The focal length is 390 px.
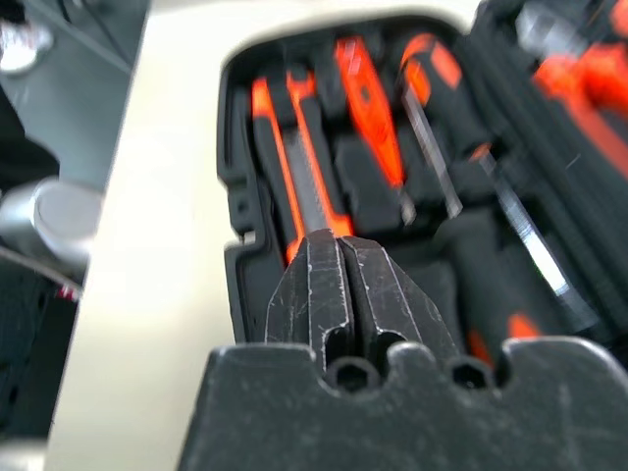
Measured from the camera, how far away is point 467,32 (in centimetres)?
21.2

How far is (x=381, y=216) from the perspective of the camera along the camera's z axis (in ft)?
0.527

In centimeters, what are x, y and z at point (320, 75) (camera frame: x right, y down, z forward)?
(0.6, -8.4, 20.7)

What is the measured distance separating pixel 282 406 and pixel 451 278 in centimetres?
11.3

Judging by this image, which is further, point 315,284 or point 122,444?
point 122,444

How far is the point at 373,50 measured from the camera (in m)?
0.215

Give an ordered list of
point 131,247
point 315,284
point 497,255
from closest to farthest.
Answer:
point 315,284, point 497,255, point 131,247

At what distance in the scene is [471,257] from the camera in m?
0.146

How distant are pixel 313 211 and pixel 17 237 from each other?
0.301 metres

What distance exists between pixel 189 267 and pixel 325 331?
13.6 cm

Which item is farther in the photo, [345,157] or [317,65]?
[317,65]

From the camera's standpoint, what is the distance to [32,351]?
31.0cm

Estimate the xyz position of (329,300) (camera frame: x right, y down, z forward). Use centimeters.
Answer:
(0.3, 1.2, 6.6)

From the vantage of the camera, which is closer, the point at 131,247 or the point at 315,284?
the point at 315,284

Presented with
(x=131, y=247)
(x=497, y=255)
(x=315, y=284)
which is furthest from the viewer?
(x=131, y=247)

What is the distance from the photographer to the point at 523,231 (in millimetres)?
155

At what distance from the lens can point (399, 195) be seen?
0.166 metres

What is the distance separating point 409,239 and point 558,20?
0.163 metres

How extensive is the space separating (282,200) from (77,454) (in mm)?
127

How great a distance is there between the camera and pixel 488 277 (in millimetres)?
140

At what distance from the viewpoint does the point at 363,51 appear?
21.3 cm

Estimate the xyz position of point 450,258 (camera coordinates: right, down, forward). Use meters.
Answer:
(0.054, 0.011, 0.149)

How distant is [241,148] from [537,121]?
0.441 feet
